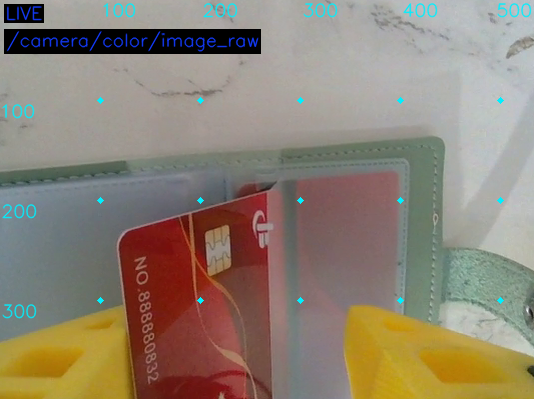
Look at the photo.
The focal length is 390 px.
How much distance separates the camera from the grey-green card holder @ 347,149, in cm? That's 12.5 cm.
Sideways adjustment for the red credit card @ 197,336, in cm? Roughly 1.1 cm to the left.
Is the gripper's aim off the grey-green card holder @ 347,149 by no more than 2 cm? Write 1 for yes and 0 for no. 0
